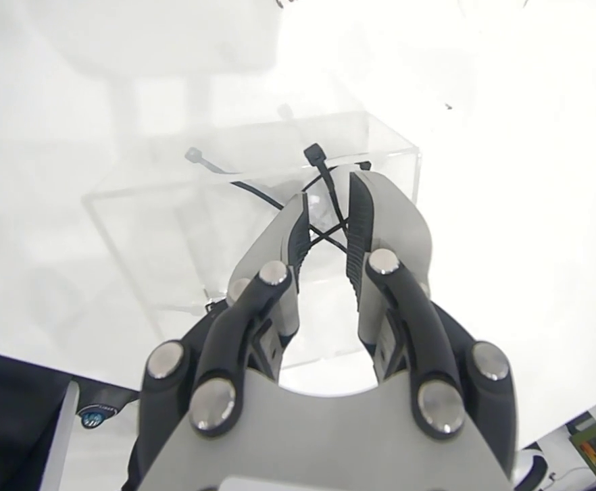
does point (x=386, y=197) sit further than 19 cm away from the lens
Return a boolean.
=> false
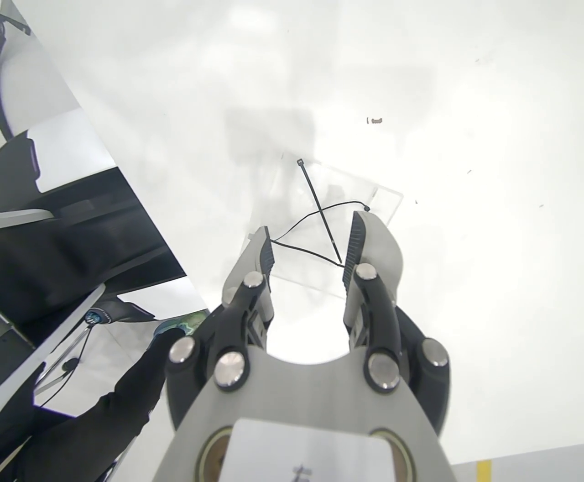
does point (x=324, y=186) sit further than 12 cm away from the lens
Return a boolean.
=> true
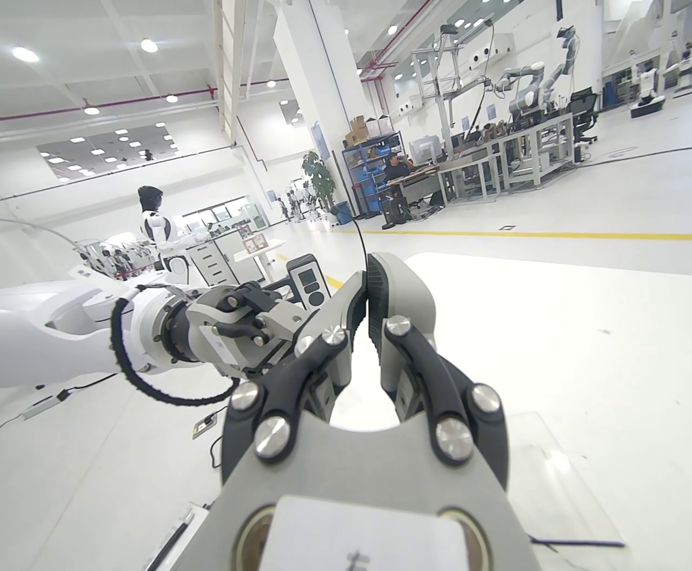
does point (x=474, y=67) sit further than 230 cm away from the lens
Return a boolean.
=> true
